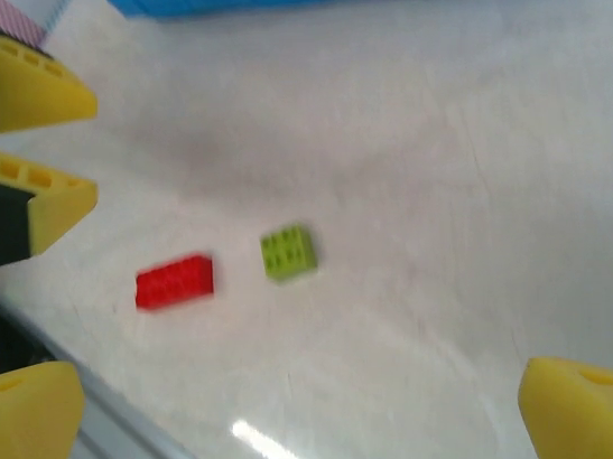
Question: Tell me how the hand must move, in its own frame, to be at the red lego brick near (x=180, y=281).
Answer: 8.8 cm to the left / 12.2 cm down / 21.4 cm forward

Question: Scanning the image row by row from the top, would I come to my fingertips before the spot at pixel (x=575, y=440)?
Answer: yes

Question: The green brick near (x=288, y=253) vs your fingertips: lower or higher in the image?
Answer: higher

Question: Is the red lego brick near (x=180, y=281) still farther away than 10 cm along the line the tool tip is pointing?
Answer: yes

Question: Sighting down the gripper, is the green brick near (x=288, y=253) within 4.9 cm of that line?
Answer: no

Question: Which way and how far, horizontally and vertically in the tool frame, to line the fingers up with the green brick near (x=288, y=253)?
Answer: 0.5 cm to the left / 8.3 cm down

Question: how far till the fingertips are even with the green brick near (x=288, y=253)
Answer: 19.2 cm

